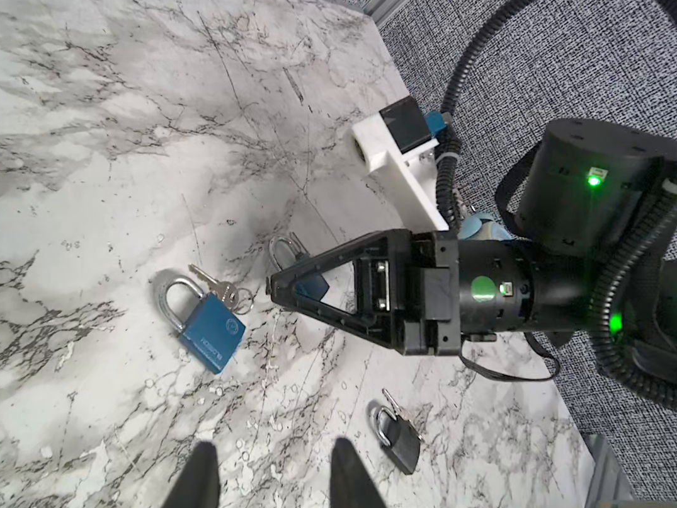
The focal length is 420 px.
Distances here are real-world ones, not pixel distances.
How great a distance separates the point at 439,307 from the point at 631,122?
528 millimetres

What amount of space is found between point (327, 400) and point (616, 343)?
0.19 metres

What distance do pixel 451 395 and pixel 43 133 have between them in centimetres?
42.3

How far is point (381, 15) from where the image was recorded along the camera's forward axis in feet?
2.40

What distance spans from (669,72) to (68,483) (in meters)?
0.73

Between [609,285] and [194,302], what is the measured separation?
0.800ft

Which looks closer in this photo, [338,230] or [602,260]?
[602,260]

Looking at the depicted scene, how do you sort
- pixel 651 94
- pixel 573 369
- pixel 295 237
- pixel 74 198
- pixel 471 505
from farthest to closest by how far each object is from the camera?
pixel 573 369 > pixel 651 94 > pixel 471 505 > pixel 295 237 > pixel 74 198

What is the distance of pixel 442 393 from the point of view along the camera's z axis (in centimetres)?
45.3

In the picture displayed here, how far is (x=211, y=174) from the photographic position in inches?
12.90

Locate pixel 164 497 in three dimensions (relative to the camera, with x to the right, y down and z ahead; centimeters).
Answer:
(-3.2, 4.1, 7.6)

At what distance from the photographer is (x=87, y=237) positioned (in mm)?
237

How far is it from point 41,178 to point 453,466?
40.7 centimetres

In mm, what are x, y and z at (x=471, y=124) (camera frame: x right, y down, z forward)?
(209, -198, 718)

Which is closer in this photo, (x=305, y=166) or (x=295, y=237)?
(x=295, y=237)

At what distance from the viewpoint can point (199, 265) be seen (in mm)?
292

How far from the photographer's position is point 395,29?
75.0 centimetres

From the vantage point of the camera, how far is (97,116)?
0.27 meters

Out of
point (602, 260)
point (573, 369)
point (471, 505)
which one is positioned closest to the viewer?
point (602, 260)

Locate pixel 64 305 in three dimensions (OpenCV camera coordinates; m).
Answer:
(-0.153, 0.028, 0.217)

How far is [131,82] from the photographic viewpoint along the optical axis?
0.979ft

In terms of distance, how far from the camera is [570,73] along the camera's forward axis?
63.4 centimetres

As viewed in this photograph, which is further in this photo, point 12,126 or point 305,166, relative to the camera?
point 305,166
